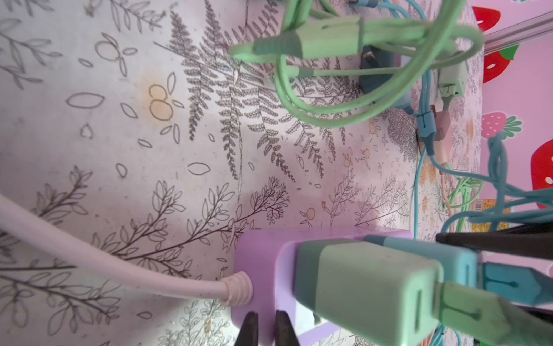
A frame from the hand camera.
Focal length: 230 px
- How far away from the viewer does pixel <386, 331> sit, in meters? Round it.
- 0.07 m or so.
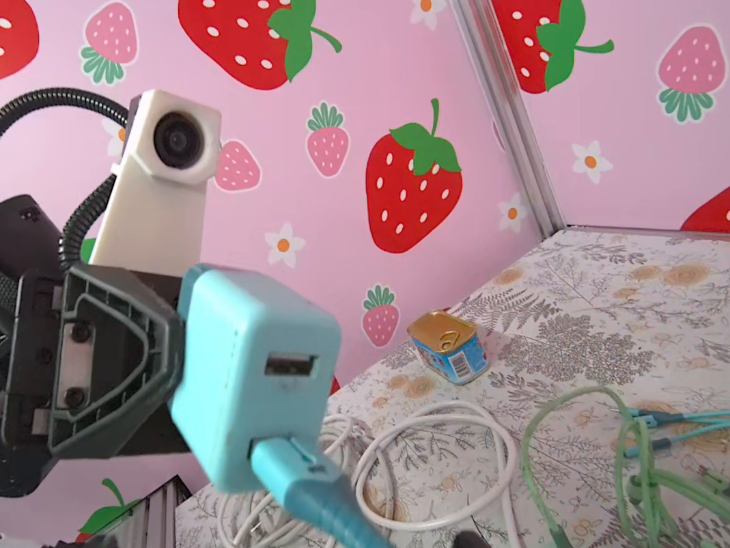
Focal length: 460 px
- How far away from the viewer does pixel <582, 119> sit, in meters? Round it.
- 0.71 m or so.
